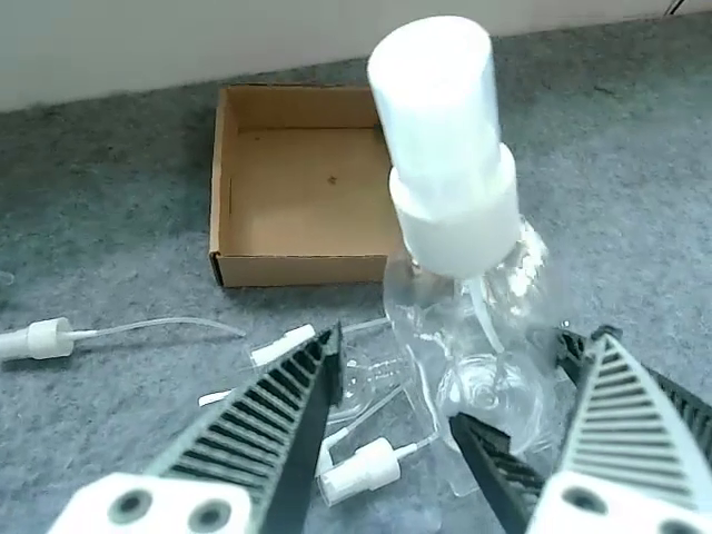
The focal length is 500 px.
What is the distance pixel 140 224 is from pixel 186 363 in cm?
11.8

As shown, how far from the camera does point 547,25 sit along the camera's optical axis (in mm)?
532

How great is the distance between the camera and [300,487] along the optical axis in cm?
10.0

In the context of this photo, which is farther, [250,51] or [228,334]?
[250,51]

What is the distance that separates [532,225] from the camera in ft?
1.291

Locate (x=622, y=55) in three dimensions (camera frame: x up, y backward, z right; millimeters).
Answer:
(222, -527, 281)

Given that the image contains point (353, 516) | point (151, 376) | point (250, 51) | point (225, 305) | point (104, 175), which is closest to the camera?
point (353, 516)

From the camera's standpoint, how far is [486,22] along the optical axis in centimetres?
50.3

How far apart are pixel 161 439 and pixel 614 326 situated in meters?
0.302

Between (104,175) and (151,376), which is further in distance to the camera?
(104,175)

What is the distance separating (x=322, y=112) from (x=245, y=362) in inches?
8.54

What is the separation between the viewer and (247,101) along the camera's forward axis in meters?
0.401

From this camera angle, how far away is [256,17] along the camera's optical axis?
1.368ft

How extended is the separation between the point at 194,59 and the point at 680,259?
0.425 meters

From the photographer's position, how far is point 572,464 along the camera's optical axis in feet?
0.260

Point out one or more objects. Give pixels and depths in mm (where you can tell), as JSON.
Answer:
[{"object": "box", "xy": [302, 189], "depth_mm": 396}, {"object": "bottle", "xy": [501, 289]}]

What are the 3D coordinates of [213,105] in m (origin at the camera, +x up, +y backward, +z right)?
(0.142, -0.443, -0.124)

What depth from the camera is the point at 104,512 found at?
0.073 metres
